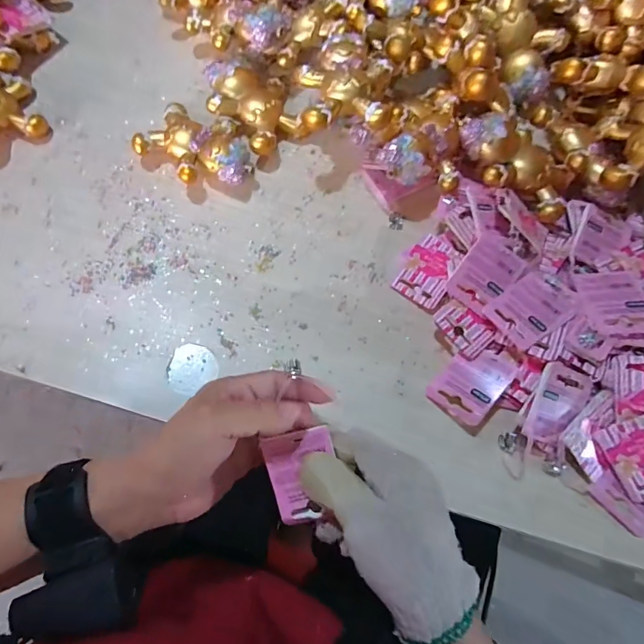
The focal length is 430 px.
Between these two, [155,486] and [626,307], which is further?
[626,307]

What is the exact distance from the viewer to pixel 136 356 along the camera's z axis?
355 millimetres

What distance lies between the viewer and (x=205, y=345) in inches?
14.40

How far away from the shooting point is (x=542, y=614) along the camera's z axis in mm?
1333

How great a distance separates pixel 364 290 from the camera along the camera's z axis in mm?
404

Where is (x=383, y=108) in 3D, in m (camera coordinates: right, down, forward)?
(0.049, -0.179, 0.382)

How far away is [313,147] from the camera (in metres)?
0.447

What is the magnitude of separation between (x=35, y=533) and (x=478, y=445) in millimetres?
324

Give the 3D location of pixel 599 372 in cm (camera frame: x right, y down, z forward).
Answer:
(22.0, 4.2, 38.0)

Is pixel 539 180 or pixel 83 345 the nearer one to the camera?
pixel 83 345

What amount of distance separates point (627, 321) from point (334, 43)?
1.128 ft

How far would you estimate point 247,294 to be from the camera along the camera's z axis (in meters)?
0.387

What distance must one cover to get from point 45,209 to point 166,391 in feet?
0.729

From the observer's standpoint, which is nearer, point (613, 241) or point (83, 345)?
point (83, 345)

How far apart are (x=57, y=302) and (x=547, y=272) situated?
1.419 ft

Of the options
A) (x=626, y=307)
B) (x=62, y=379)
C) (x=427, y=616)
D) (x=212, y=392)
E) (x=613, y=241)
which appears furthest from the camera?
(x=613, y=241)

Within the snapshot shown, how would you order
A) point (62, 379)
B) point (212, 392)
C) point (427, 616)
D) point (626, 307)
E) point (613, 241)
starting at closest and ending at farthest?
point (427, 616) → point (212, 392) → point (62, 379) → point (626, 307) → point (613, 241)

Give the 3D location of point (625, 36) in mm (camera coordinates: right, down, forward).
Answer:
(275, -262, 449)

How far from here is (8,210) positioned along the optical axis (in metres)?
0.385

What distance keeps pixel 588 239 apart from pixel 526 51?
20.5cm

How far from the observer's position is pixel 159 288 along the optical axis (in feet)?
1.241

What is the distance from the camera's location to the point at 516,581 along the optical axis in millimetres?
1380

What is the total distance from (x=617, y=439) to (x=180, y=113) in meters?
0.483
